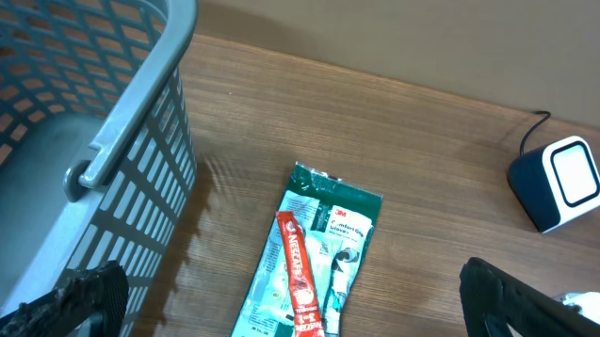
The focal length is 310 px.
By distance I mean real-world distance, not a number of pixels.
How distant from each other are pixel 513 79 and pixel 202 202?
0.54 meters

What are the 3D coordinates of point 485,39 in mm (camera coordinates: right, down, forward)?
(276, -193, 449)

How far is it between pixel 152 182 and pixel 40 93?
0.28 m

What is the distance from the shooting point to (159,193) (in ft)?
0.93

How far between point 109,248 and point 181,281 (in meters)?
0.20

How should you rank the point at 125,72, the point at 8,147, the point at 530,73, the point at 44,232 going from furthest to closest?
the point at 530,73 → the point at 8,147 → the point at 44,232 → the point at 125,72

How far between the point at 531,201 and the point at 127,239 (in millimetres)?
535

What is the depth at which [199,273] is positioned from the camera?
1.294ft

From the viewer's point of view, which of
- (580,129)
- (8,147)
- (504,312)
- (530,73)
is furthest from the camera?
(580,129)

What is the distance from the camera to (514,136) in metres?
0.53

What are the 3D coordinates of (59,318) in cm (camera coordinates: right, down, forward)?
(-4.9, 3.1, 6.2)

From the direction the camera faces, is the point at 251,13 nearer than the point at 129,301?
No

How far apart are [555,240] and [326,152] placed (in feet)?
1.24

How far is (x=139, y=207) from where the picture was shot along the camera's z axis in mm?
246

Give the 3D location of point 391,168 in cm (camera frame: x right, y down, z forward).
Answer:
(14.4, 0.1, 48.2)

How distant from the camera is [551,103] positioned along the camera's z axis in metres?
0.53

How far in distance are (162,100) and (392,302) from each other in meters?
0.37

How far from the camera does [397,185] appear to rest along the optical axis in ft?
1.55

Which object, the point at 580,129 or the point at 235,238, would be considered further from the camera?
the point at 580,129

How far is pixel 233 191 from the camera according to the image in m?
0.44

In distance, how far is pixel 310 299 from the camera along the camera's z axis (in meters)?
0.35

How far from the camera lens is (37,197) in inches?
15.69

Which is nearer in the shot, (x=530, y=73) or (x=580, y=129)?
(x=530, y=73)
